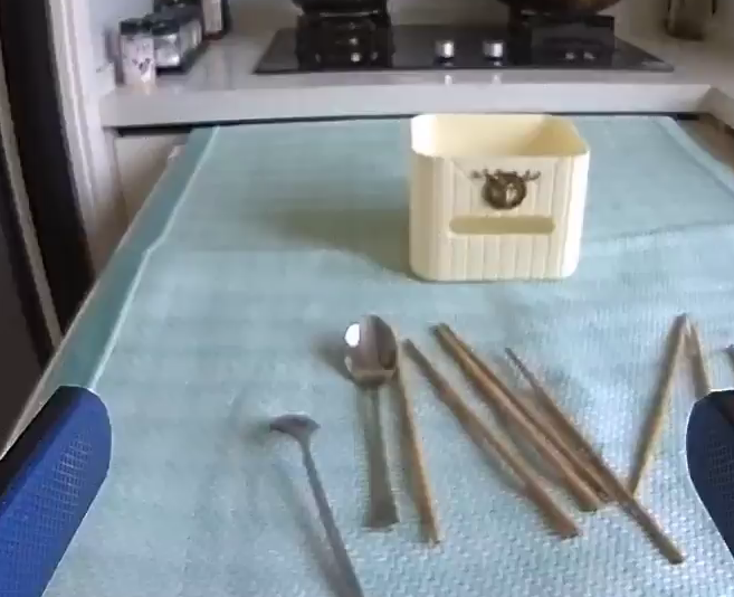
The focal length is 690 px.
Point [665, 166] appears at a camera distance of 35 inches.
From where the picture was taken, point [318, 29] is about 48 inches away.
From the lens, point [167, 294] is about 25 inches away.
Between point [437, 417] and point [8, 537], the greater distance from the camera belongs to point [437, 417].
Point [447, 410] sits 19 inches from the camera.
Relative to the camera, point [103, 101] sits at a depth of 40 inches.
